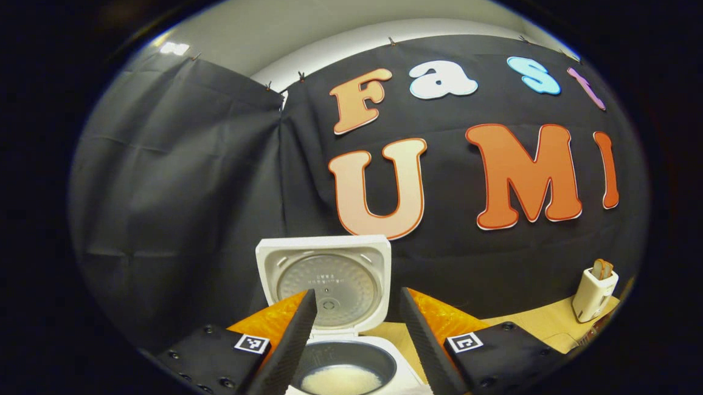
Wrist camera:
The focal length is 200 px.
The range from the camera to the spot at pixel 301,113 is ninety centimetres.
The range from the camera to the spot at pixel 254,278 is sixty-three centimetres.
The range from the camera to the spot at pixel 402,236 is fifty-four centimetres.
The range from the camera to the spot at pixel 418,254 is fifty-two centimetres.
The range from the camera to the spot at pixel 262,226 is seventy-three centimetres.
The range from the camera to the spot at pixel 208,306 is forty-three centimetres.
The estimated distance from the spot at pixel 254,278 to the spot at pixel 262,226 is twenty-four centimetres.
